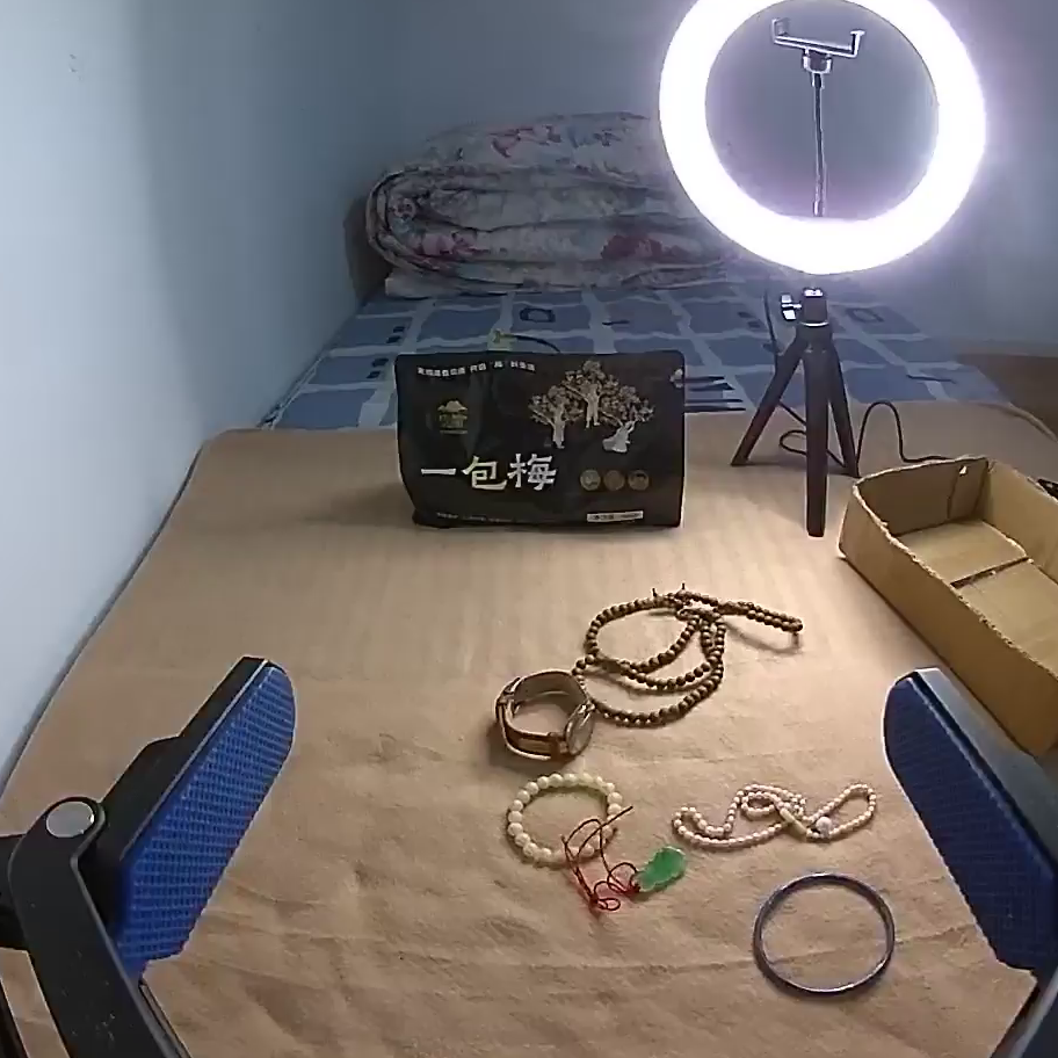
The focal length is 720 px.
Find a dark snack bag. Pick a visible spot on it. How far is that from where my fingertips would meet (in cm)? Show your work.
Where the fingertips would meet: pixel (581, 653), depth ~ 13.1 cm
Dark snack bag: pixel (505, 439), depth ~ 57.2 cm
Forward = object depth - fingertip depth = 57.2 - 13.1 = 44.1 cm
Right of the fingertips ~ -6.2 cm
Down from the fingertips ~ -5.7 cm
Total distance = sqrt(forward**2 + right**2 + down**2) = sqrt(44.1**2 + (-6.2)**2 + (-5.7)**2) = 44.9 cm
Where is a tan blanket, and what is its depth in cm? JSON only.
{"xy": [376, 956], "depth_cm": 27.0}
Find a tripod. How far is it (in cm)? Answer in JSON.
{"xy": [813, 349], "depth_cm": 57.2}
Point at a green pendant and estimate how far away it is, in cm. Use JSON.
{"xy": [666, 868], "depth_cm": 31.7}
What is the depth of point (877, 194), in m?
0.501
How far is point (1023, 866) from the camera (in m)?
0.062
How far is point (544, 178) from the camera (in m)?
1.203
